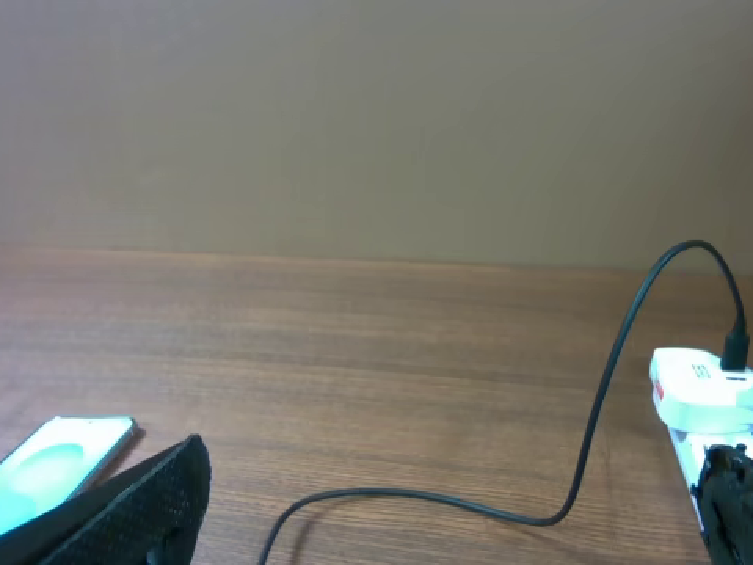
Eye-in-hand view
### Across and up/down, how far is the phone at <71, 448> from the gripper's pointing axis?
0.263 metres to the left and 0.175 metres down

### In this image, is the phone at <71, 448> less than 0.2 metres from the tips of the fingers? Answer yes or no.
no

